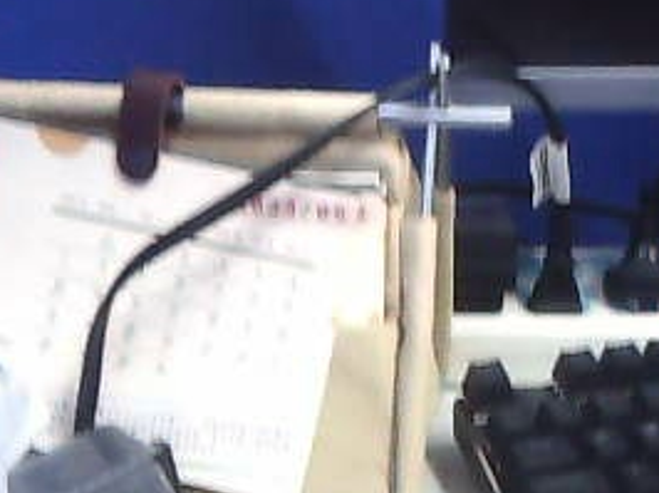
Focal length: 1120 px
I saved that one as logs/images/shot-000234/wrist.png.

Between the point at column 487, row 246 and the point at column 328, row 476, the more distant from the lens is the point at column 487, row 246.
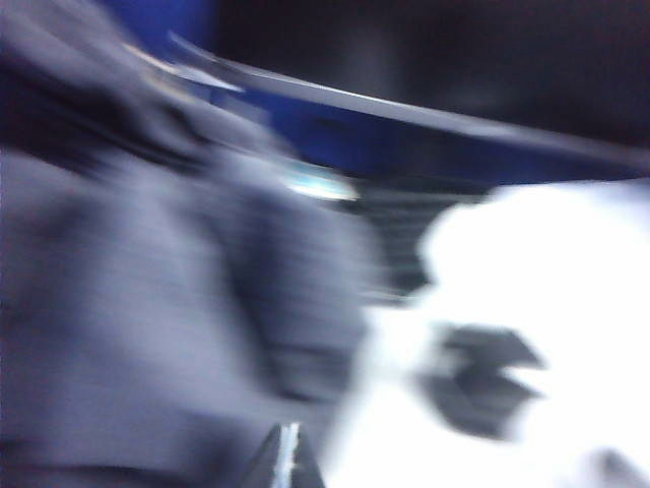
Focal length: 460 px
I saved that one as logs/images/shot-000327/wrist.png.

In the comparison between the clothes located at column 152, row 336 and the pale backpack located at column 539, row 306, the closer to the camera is the clothes.
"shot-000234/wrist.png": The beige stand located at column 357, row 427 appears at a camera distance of 37 centimeters.
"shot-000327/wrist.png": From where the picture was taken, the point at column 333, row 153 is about 59 centimeters away.
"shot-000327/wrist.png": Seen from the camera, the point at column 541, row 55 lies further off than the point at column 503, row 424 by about 16 centimeters.
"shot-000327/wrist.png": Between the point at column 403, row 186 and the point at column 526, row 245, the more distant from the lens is the point at column 403, row 186.
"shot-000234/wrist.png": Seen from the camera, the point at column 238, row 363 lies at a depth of 38 centimeters.
